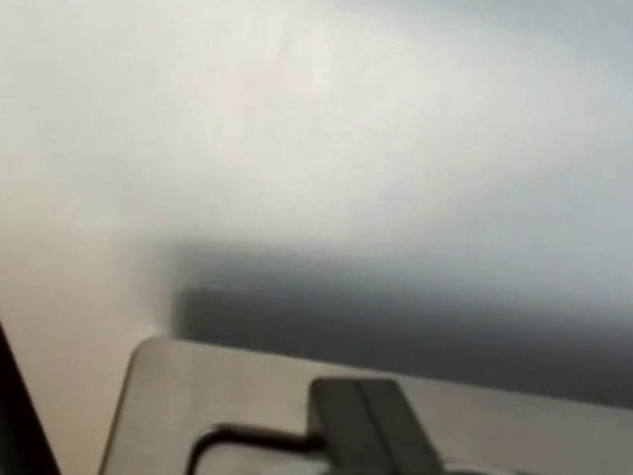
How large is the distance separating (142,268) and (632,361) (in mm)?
97

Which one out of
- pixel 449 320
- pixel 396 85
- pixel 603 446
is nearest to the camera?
pixel 396 85

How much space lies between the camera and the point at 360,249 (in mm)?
186

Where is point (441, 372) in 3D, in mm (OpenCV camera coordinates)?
(26, 29, 216)

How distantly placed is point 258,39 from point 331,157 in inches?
1.04

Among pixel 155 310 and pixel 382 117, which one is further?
pixel 155 310

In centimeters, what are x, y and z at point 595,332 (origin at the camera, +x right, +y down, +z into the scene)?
(5.1, 1.8, 19.9)

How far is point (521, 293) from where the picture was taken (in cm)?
19.1

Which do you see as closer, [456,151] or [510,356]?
[456,151]

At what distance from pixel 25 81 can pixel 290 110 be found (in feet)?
0.14

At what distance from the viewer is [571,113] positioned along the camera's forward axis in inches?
6.07

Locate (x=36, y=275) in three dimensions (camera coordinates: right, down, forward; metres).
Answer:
(-0.059, 0.008, 0.207)

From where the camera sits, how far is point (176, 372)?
174 millimetres

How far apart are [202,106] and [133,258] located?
0.05m

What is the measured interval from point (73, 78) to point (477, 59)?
6.1 cm

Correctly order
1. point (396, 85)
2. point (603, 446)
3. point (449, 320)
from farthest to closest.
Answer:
point (449, 320)
point (603, 446)
point (396, 85)

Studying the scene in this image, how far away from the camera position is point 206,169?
0.17 meters

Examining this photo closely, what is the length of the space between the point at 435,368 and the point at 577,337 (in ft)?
0.10

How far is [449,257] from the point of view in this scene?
7.29 inches

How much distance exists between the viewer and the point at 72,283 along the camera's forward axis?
8.13 inches

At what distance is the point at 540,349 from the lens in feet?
0.67

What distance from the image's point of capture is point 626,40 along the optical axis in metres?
0.14
